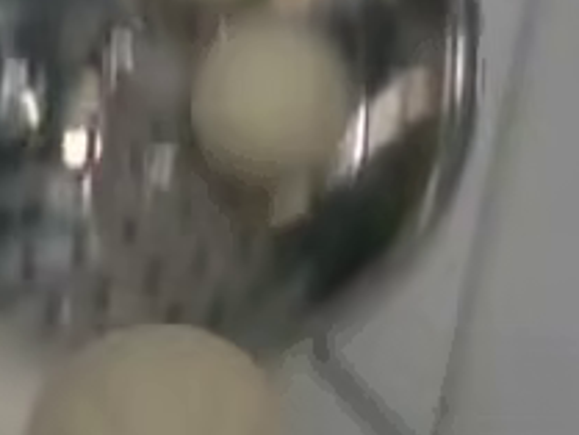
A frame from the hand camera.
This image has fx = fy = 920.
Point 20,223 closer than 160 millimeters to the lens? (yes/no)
no
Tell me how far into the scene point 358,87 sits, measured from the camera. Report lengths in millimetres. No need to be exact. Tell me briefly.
Looks like 430 millimeters.
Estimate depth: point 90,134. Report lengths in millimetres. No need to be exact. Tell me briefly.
Looks like 391 millimeters.
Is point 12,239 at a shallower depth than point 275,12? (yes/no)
yes
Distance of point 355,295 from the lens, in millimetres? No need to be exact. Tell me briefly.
It's about 387 millimeters away.
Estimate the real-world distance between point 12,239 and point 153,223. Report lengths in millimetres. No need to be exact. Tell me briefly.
It comes to 65 millimeters.
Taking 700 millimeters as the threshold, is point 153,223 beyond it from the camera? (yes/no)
no
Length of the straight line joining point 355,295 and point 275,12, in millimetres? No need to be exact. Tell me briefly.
Approximately 136 millimeters.
